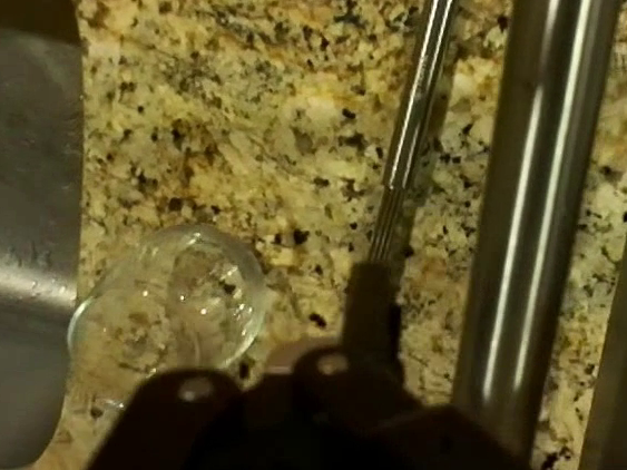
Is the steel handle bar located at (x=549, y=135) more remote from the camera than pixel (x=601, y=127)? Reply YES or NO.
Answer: NO
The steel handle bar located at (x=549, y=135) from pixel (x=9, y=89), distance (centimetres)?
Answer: About 73.7 cm
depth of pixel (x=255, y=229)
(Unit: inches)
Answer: About 19.9 in
